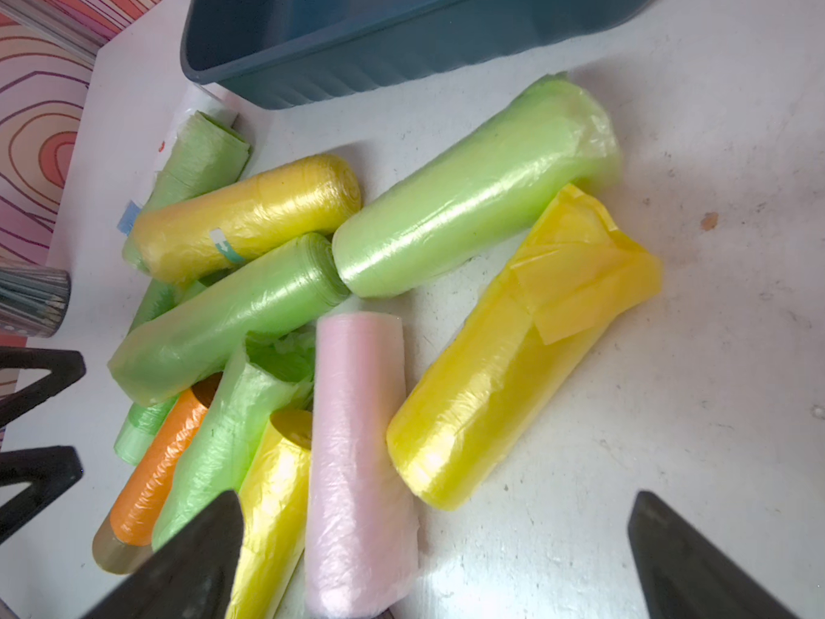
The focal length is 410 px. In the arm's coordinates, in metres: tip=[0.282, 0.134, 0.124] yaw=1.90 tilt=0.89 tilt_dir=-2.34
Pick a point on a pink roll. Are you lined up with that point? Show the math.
Pink roll: pixel (363, 516)
Going straight down, the gripper lands at: (559, 466)
Offset right in the picture ≈ -0.086 m
Offset up in the picture ≈ -0.022 m
Picture right, in the arm's axes = (cos(yaw), sin(yaw)) = (cos(1.90), sin(1.90)) = (-0.323, 0.946)
Picture up, in the arm's axes = (-sin(yaw), cos(yaw)) = (-0.946, -0.323)
Move = offset right · picture right + offset up · picture up = -0.086 · (-0.323, 0.946) + (-0.022) · (-0.946, -0.323) = (0.049, -0.074) m
Target = tip + move = (0.282, 0.134) + (0.049, -0.074) = (0.331, 0.060) m
Distance to move = √(0.049² + (-0.074)²) = 0.089 m
Lined up (within 0.02 m)? 0.089 ≥ 0.02, so no
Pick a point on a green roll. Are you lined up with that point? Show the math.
Green roll: pixel (484, 189)
Going straight down, the gripper lands at: (559, 466)
Offset right in the picture ≈ -0.016 m
Offset up in the picture ≈ 0.118 m
Picture right, in the arm's axes = (cos(yaw), sin(yaw)) = (cos(1.90), sin(1.90)) = (-0.323, 0.946)
Picture up, in the arm's axes = (-sin(yaw), cos(yaw)) = (-0.946, -0.323)
Move = offset right · picture right + offset up · picture up = -0.016 · (-0.323, 0.946) + 0.118 · (-0.946, -0.323) = (-0.106, -0.053) m
Target = tip + move = (0.282, 0.134) + (-0.106, -0.053) = (0.176, 0.081) m
Distance to move = √((-0.106)² + (-0.053)²) = 0.119 m
Lined up (within 0.02 m)? 0.119 ≥ 0.02, so no
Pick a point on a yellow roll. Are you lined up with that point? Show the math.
Yellow roll: pixel (578, 273)
Going straight down, the gripper lands at: (559, 466)
Offset right in the picture ≈ 0.024 m
Offset up in the picture ≈ 0.072 m
Picture right, in the arm's axes = (cos(yaw), sin(yaw)) = (cos(1.90), sin(1.90)) = (-0.323, 0.946)
Picture up, in the arm's axes = (-sin(yaw), cos(yaw)) = (-0.946, -0.323)
Move = offset right · picture right + offset up · picture up = 0.024 · (-0.323, 0.946) + 0.072 · (-0.946, -0.323) = (-0.076, -0.001) m
Target = tip + move = (0.282, 0.134) + (-0.076, -0.001) = (0.206, 0.133) m
Distance to move = √((-0.076)² + (-0.001)²) = 0.076 m
Lined up (within 0.02 m)? 0.076 ≥ 0.02, so no
